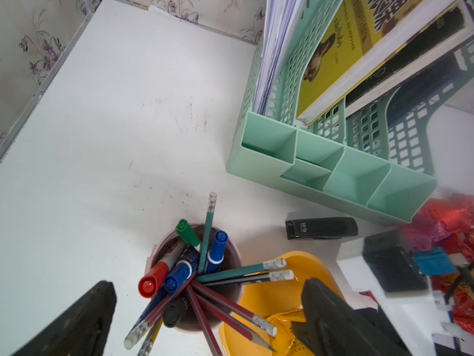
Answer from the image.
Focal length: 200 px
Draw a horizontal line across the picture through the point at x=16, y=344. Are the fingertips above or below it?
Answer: The fingertips appear above the point at x=16, y=344 in the picture.
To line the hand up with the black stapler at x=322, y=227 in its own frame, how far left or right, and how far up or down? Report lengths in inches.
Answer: The gripper should go 7.1 inches to the right and 5.0 inches down.
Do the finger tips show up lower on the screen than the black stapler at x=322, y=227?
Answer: Yes.
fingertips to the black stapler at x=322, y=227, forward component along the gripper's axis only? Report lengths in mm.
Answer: Around 190 millimeters forward.
